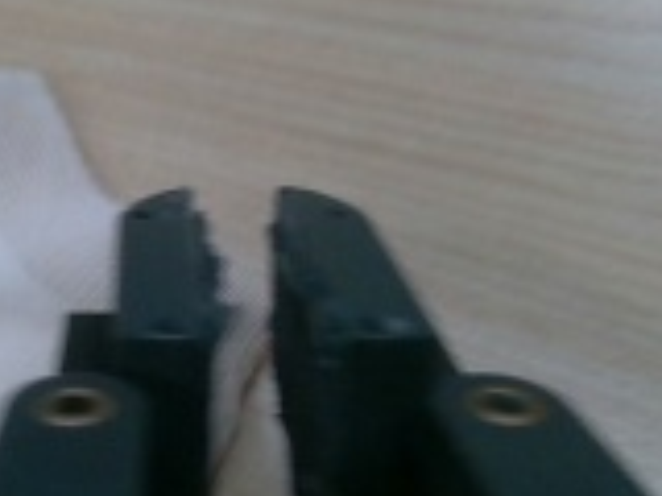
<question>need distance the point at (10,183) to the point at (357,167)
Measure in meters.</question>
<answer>0.057 m</answer>
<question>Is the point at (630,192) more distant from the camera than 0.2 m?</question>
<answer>nope</answer>
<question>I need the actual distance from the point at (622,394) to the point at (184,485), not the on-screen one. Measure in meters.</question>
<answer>0.069 m</answer>
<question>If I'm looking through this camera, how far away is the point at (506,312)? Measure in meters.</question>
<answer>0.131 m</answer>
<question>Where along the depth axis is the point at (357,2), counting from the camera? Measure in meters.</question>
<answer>0.160 m</answer>
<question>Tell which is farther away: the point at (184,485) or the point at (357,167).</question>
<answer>the point at (357,167)</answer>
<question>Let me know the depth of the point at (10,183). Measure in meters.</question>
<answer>0.144 m</answer>
